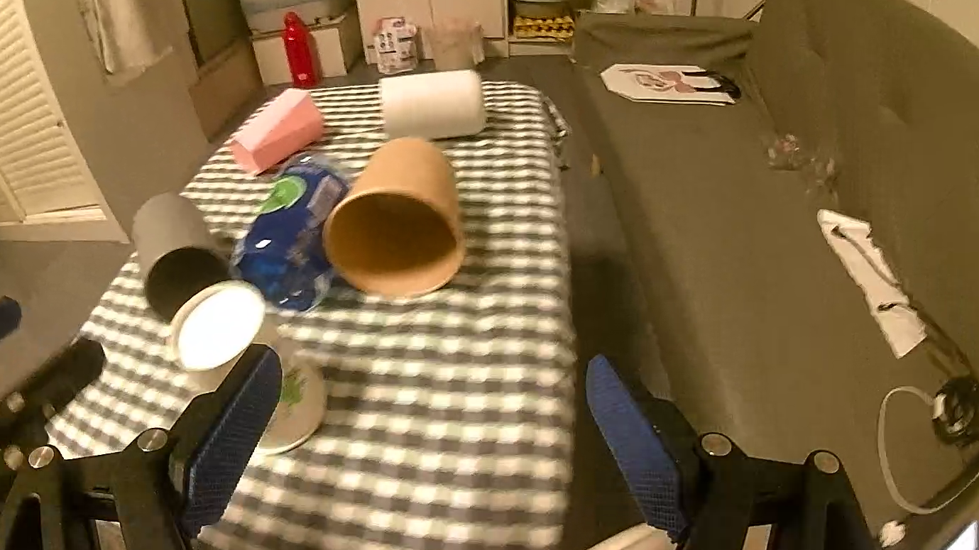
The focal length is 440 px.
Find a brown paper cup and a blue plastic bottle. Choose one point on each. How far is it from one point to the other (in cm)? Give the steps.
Brown paper cup: pixel (394, 237), depth: about 33.4 cm
Blue plastic bottle: pixel (280, 256), depth: about 25.8 cm
Difference in the image plane: about 6.5 cm
Depth difference = 33.4 - 25.8 = 7.6 cm
Straight-line distance = sqrt(difference in the image plane^2 + depth difference^2) = sqrt(6.5^2 + 7.6^2) = 10.0 cm
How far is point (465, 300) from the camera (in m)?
0.288
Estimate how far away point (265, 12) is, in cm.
182.1
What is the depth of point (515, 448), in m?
0.207
